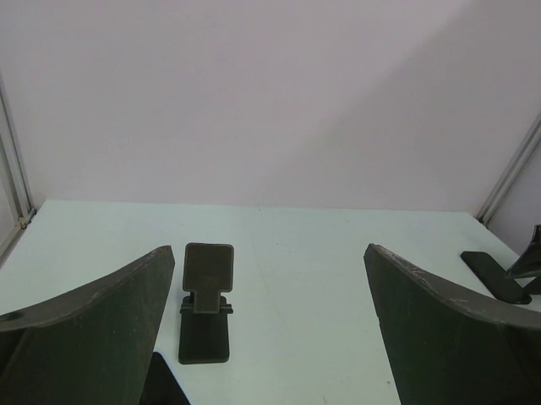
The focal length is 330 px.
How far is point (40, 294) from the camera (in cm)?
49.6
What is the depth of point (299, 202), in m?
0.818
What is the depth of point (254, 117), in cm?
67.3
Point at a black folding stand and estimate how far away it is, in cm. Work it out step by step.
Position in the image: (204, 343)
Endpoints: (204, 363), (208, 245)
Apparent size = sqrt((208 - 204)**2 + (363 - 245)**2) = 118 px
Real size ~ 16.1 cm
Distance = focal length * real size / apparent size = 330 * 16.1 / 118 = 45.0 cm
